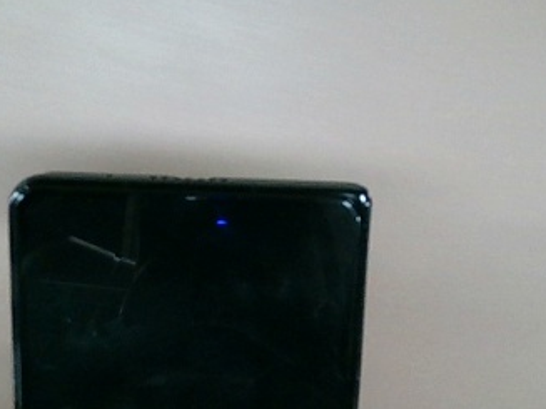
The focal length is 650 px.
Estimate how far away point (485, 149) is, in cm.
26.8
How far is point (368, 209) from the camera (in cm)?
12.9
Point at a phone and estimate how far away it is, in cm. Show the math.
Position in the image: (189, 308)
Endpoints: (17, 398), (356, 398)
Span in the image = 356 - 17 = 339 px
True span: about 7.2 cm
Depth = focal length * true span / span in the image = 650 * 7.2 / 339 = 13.8 cm
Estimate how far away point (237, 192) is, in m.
0.128
